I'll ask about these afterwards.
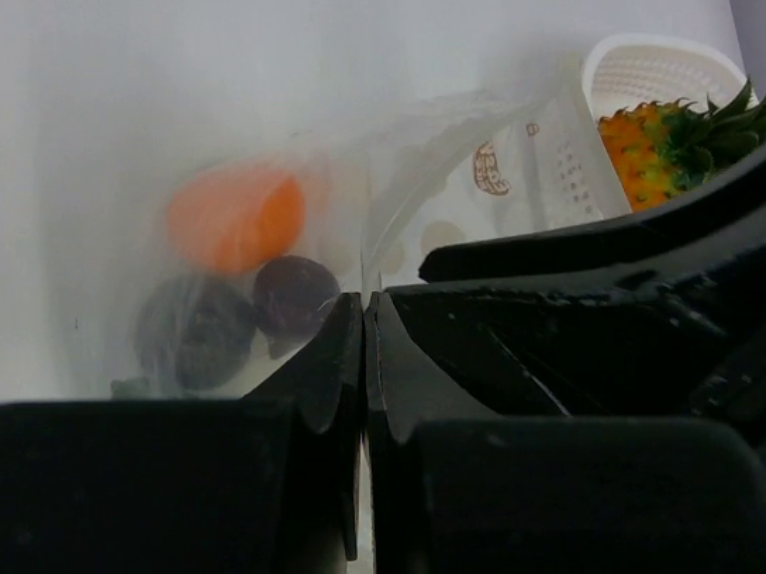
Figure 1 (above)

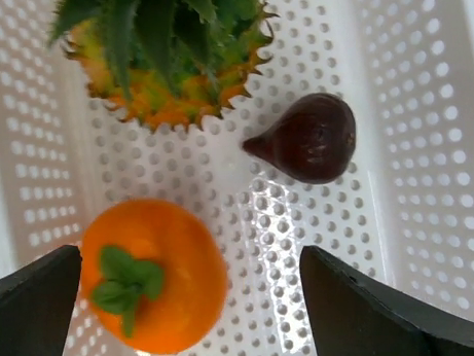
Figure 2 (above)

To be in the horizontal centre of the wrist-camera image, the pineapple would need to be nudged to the right.
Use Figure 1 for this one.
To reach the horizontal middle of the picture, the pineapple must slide left.
